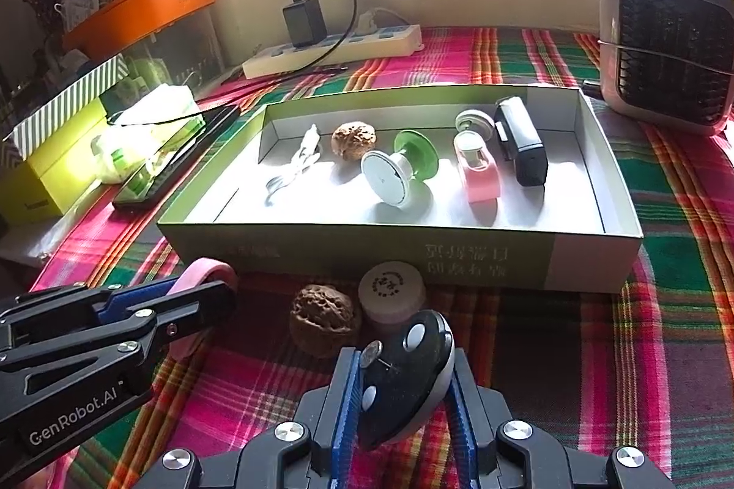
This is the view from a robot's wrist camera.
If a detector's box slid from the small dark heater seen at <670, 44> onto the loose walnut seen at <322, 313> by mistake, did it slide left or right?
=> left
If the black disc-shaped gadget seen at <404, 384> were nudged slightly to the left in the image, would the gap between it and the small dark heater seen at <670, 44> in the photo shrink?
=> no
